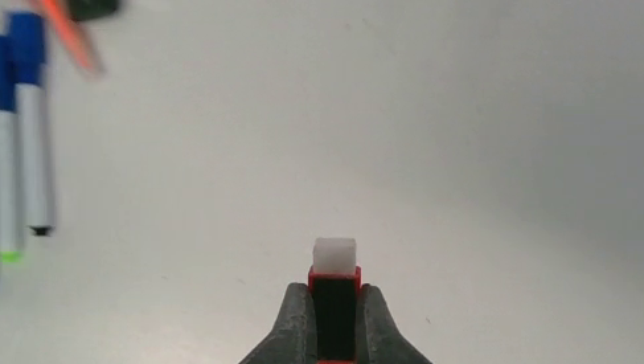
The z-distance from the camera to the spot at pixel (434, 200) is 0.250 m.
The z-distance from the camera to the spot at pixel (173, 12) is 0.272 m.
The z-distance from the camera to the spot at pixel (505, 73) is 0.247 m.
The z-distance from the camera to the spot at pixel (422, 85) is 0.252 m.
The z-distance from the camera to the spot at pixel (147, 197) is 0.272 m.
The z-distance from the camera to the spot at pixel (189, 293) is 0.268 m.
